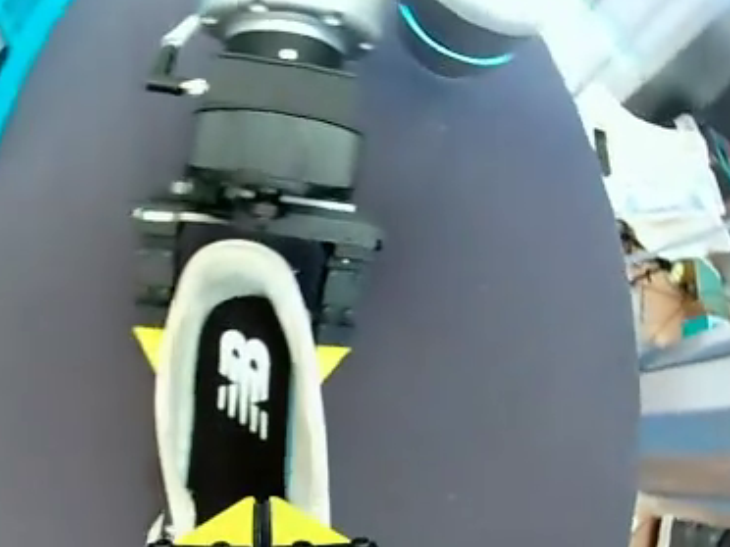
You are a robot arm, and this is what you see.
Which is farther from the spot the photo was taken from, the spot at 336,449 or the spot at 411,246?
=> spot at 411,246
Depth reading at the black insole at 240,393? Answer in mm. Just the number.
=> 217
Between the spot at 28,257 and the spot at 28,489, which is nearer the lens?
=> spot at 28,489
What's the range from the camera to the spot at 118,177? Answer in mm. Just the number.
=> 273
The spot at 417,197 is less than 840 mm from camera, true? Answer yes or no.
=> yes
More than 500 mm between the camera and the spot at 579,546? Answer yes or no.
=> no
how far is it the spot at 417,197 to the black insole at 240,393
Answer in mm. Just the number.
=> 214
